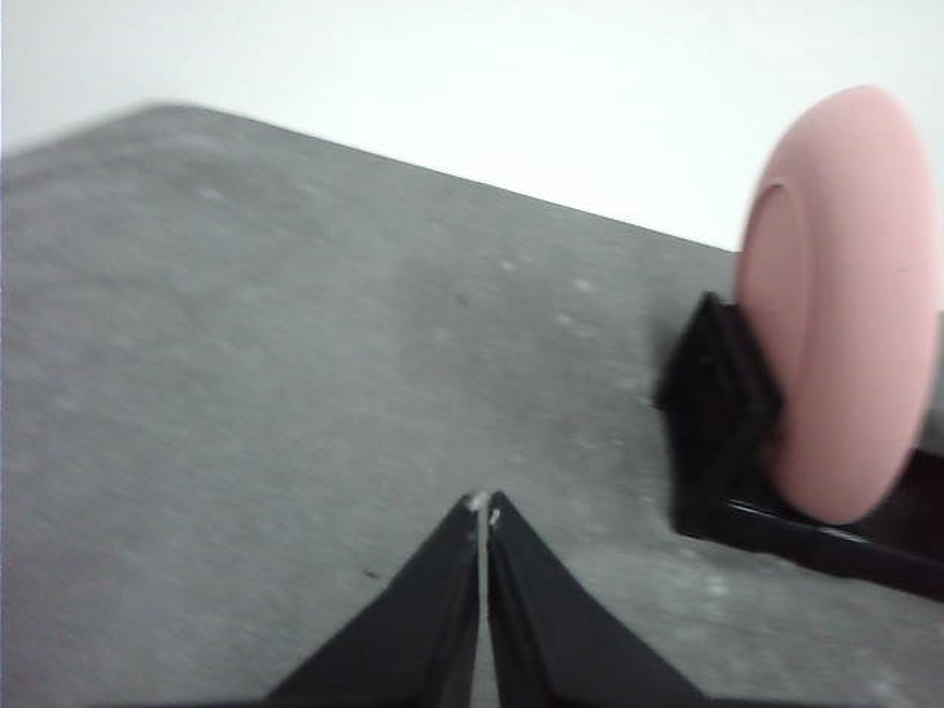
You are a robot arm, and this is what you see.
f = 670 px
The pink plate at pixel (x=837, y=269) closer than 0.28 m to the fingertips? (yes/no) Yes
